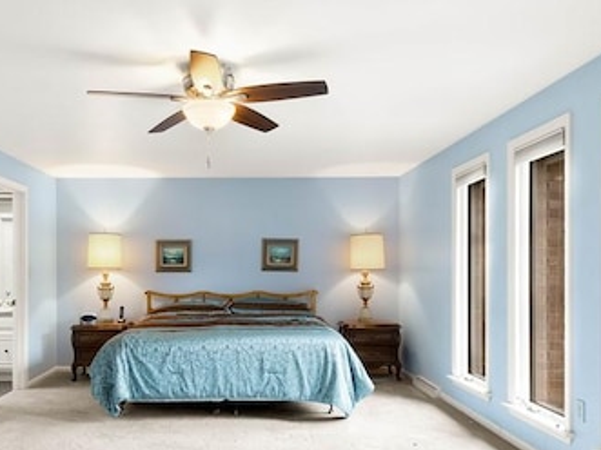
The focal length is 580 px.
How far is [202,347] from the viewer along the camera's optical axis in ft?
14.9

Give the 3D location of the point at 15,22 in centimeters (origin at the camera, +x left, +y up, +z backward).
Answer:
(128, 91, -251)

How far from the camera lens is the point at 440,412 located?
490cm

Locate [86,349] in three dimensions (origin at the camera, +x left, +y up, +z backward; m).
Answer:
(2.30, -1.33, -5.90)

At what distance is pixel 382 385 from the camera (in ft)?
19.6

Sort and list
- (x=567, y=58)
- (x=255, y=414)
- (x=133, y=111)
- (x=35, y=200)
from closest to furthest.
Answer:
(x=567, y=58) < (x=133, y=111) < (x=255, y=414) < (x=35, y=200)

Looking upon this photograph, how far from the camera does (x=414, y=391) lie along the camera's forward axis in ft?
18.9

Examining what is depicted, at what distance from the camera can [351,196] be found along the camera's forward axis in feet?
22.8

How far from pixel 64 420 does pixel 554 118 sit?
13.4ft

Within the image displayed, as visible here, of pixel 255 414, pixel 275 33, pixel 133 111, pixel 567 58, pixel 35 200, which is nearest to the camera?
pixel 275 33

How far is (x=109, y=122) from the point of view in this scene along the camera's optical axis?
4219mm

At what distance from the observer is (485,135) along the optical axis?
4.65 meters

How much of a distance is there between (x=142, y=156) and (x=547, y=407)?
3956 mm

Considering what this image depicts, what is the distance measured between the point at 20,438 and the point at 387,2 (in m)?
3.63

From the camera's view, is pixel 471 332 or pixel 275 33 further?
pixel 471 332

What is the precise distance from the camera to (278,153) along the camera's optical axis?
5.49m

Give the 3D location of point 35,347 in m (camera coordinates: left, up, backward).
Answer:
(2.87, -1.32, -5.88)

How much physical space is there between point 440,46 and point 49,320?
5.21 m

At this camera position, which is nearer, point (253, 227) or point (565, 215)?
point (565, 215)

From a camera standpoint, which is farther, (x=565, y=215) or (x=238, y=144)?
(x=238, y=144)

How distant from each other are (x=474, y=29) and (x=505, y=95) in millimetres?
1175

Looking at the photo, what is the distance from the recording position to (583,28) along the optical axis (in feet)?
9.42

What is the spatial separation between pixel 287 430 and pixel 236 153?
2573 millimetres
